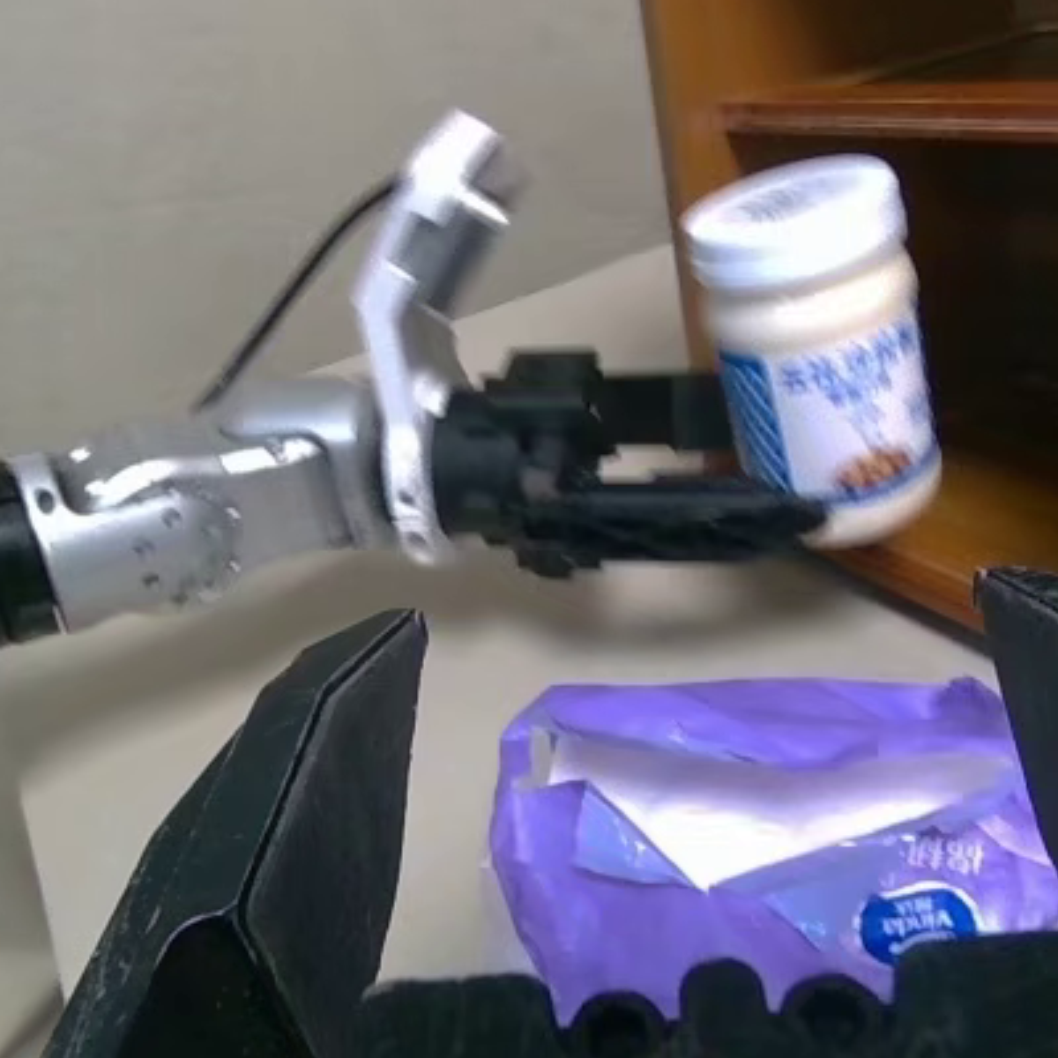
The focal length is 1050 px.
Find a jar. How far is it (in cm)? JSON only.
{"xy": [797, 247], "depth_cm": 26.8}
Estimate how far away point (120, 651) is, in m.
0.42
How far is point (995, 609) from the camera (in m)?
0.11
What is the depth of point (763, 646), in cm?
35.2
